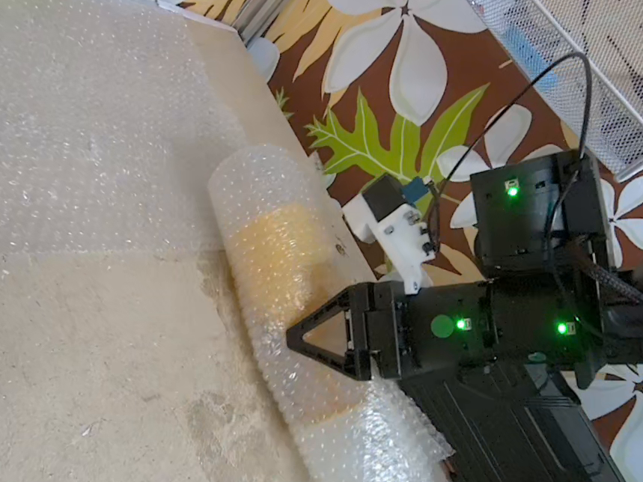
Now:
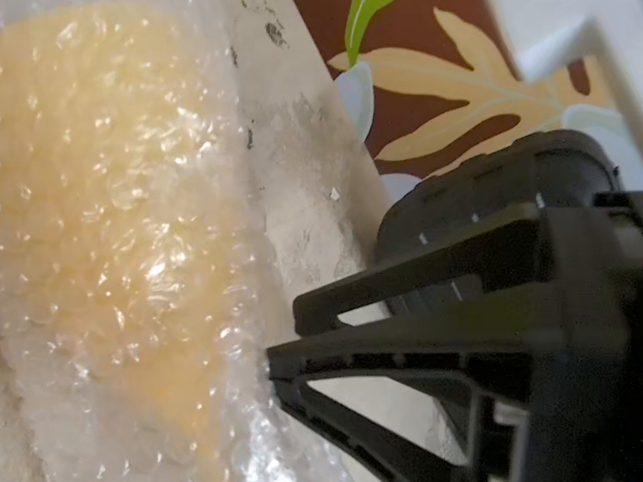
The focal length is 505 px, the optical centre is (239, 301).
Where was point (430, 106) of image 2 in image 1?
hidden
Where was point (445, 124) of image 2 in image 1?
hidden
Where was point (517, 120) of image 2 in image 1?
hidden
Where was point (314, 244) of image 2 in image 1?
hidden
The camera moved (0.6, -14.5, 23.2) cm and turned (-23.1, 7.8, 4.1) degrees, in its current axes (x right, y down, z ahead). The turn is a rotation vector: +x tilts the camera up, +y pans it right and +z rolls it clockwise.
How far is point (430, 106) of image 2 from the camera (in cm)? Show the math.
Same point in image 1: hidden, so can't triangulate
Estimated depth: about 42.8 cm
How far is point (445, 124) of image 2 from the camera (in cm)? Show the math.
Same point in image 1: hidden, so can't triangulate
Estimated depth: about 42.9 cm
